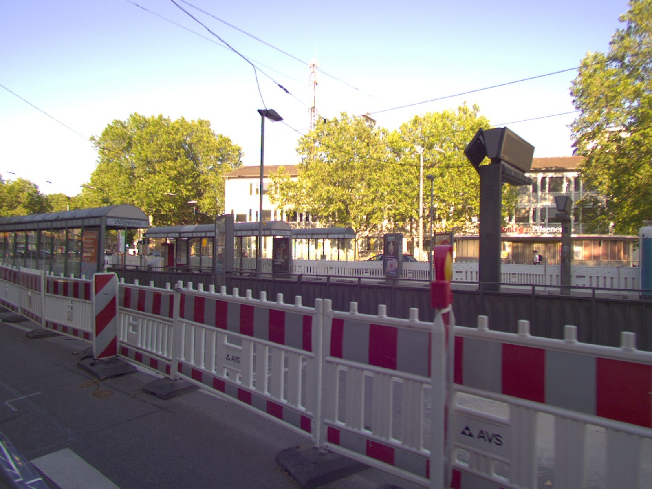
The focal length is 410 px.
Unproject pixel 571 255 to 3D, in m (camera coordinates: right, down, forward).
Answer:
(8.51, 0.36, 14.16)

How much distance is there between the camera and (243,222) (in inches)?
2538

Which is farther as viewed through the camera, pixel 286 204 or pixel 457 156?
pixel 286 204

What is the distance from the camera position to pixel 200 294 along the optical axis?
1096 centimetres

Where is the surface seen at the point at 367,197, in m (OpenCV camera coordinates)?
(4.62, -5.13, 45.72)

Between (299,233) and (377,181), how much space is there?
44.2ft

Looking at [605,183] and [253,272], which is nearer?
[253,272]

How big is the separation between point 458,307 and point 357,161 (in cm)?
3607

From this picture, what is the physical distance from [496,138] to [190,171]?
206ft

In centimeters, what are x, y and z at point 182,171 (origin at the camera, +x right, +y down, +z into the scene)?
(-2182, -1078, 6159)

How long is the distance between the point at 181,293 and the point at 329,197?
3224 cm

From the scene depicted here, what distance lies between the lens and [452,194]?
42715 mm

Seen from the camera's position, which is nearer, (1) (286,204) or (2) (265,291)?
(2) (265,291)

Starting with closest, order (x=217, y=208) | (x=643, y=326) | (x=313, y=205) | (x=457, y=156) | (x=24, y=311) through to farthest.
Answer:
(x=643, y=326) → (x=24, y=311) → (x=457, y=156) → (x=313, y=205) → (x=217, y=208)

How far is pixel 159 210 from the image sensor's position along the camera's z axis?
57.7 m

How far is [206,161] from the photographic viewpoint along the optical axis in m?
65.9

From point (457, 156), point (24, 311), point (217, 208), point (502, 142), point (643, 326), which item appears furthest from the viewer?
point (217, 208)

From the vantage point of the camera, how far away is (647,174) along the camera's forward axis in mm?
26636

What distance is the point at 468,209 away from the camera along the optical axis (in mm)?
52016

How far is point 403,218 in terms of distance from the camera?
46.8 metres

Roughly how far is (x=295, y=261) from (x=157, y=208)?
44892 millimetres

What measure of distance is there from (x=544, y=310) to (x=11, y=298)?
34.0ft

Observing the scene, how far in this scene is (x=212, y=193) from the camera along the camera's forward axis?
6529 cm
